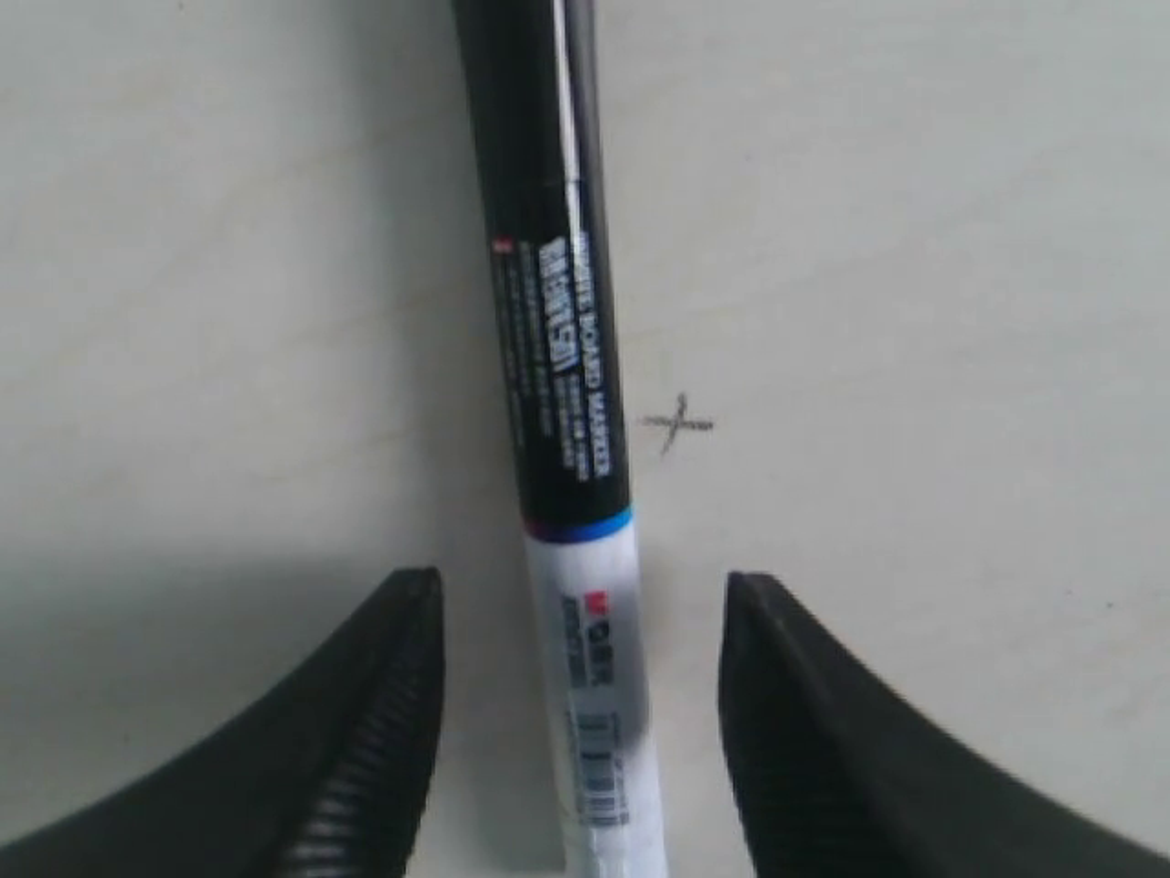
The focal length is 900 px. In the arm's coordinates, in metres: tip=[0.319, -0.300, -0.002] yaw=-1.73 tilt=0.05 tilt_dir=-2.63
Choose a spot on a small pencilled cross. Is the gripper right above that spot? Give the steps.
Small pencilled cross: at (680, 425)
Spot straight below the gripper: (594, 638)
Gap right in the image ≈ 0.012 m
Gap up in the image ≈ 0.024 m
Image right, in the arm's axes = (cos(yaw), sin(yaw)) = (cos(-1.73), sin(-1.73)) = (-0.159, -0.987)
Image up, in the arm's axes = (-sin(yaw), cos(yaw)) = (0.987, -0.159)
Move = gap right × image right + gap up × image up = 0.012 × (-0.159, -0.987) + 0.024 × (0.987, -0.159) = (0.022, -0.016) m
Goal = tip + move = (0.319, -0.300) + (0.022, -0.016) = (0.341, -0.316) m
Distance to move = √(0.022² + (-0.016)²) = 0.027 m
Lined up (within 0.02 m)? 0.027 ≥ 0.02, so no
